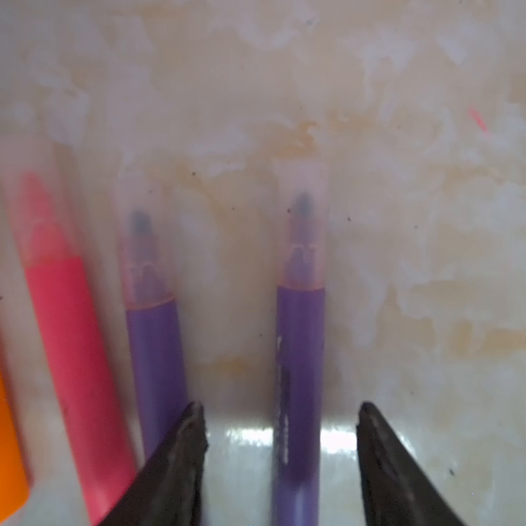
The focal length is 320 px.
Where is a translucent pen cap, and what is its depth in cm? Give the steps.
Location: (302, 173)
Opposite edges: (301, 158), (301, 289)
Span in the image = 289 - 158 = 131 px
Real span ~ 3.9 cm
Depth = focal length * real span / span in the image = 320 * 3.9 / 131 = 9.5 cm
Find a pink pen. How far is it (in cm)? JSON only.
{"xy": [25, 163], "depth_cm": 10.3}
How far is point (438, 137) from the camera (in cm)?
10.5
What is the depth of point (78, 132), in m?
0.104
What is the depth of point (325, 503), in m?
0.113
